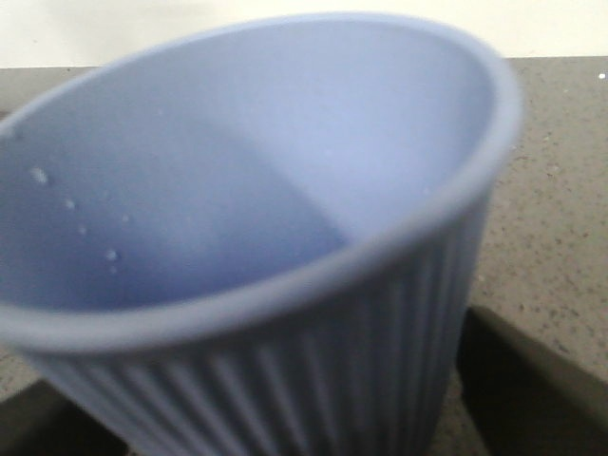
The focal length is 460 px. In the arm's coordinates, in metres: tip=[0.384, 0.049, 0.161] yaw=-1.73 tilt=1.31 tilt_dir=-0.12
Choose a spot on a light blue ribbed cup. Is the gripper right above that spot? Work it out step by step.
Light blue ribbed cup: pixel (243, 208)
Where the gripper would land: (330, 427)
Error right in the image ≈ -0.013 m
Error up in the image ≈ 0.024 m
Image right, in the arm's axes = (cos(yaw), sin(yaw)) = (cos(-1.73), sin(-1.73)) = (-0.159, -0.987)
Image up, in the arm's axes = (-sin(yaw), cos(yaw)) = (0.987, -0.159)
Move = error right × image right + error up × image up = -0.013 × (-0.159, -0.987) + 0.024 × (0.987, -0.159) = (0.026, 0.009) m
New position = tip + move = (0.384, 0.049) + (0.026, 0.009) = (0.410, 0.058) m
Length of the move = √(0.026² + 0.009²) = 0.028 m
Lined up (within 0.02 m)? 0.028 ≥ 0.02, so no
